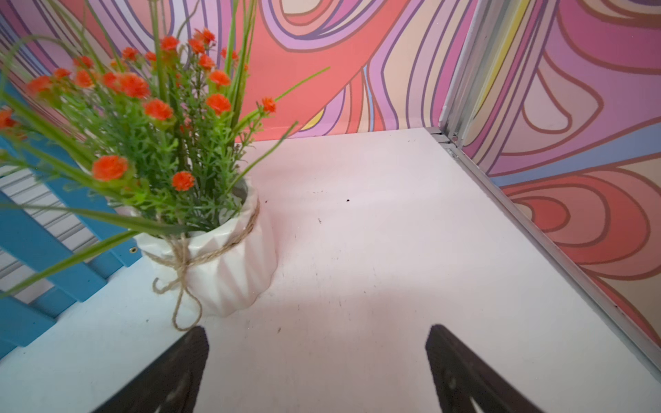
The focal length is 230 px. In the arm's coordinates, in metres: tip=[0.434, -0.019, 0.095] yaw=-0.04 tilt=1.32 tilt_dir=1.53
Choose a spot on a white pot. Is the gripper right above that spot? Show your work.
White pot: pixel (228, 281)
Going straight down, the gripper lands at: (321, 394)
Error right in the picture ~ -0.066 m
Error up in the picture ~ 0.051 m
Picture right, in the arm's axes = (cos(yaw), sin(yaw)) = (cos(-0.04), sin(-0.04)) = (0.999, -0.040)
Picture up, in the arm's axes = (-sin(yaw), cos(yaw)) = (0.040, 0.999)
Move = error right * picture right + error up * picture up = -0.066 * (0.999, -0.040) + 0.051 * (0.040, 0.999) = (-0.064, 0.054) m
New position = tip + move = (0.434, -0.019) + (-0.064, 0.054) = (0.370, 0.035) m
Distance to move = sqrt((-0.064)**2 + 0.054**2) = 0.084 m
Lined up (within 0.02 m)? 0.084 >= 0.02, so no
